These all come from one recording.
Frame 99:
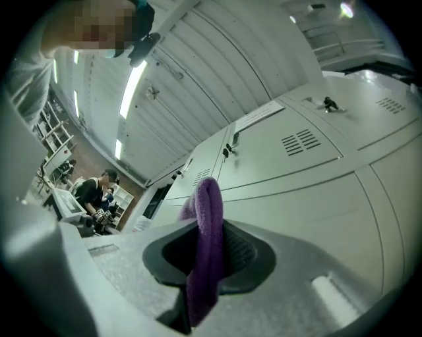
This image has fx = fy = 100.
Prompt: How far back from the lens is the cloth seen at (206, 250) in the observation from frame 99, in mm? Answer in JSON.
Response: {"answer_mm": 83}

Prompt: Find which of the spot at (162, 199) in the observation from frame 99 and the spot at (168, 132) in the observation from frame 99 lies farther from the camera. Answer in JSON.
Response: {"answer": "spot at (162, 199) in the observation from frame 99"}

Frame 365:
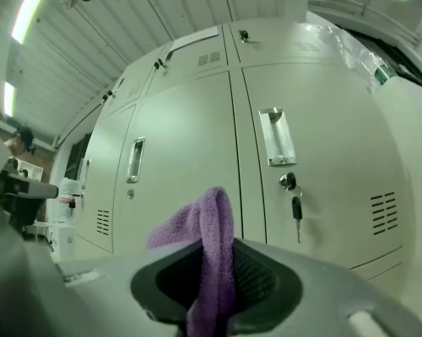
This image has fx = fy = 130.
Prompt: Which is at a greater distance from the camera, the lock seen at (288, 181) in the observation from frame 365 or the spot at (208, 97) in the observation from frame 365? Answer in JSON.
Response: {"answer": "spot at (208, 97) in the observation from frame 365"}

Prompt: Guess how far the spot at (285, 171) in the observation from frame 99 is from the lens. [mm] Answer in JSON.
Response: {"answer_mm": 149}

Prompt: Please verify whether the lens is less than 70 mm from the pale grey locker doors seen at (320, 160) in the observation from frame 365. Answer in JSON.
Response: {"answer": false}

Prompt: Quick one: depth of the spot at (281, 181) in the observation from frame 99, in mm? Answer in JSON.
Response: {"answer_mm": 142}

